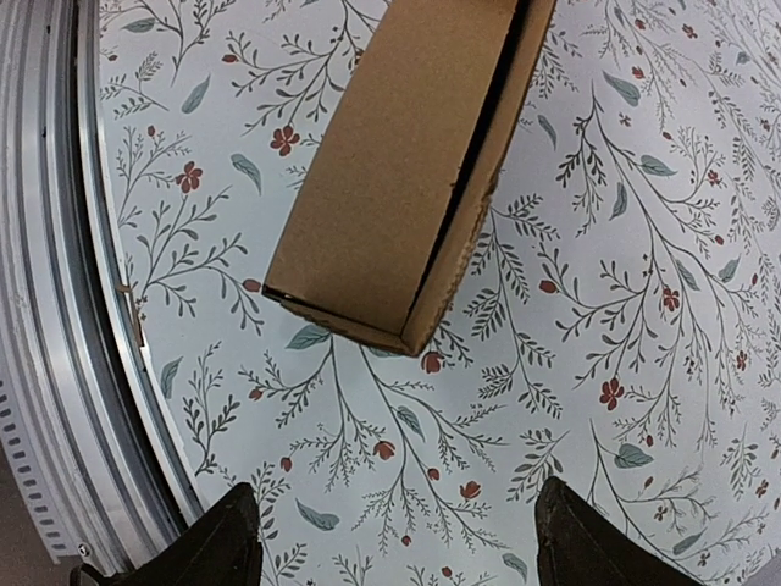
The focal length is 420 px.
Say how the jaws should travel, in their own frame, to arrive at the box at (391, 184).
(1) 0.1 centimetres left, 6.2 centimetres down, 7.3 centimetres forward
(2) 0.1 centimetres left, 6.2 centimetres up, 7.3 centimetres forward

2

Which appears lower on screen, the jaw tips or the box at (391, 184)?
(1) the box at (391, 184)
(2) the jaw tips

2

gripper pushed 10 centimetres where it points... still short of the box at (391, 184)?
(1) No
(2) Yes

1

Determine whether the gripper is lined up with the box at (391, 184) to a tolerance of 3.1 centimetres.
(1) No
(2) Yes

1

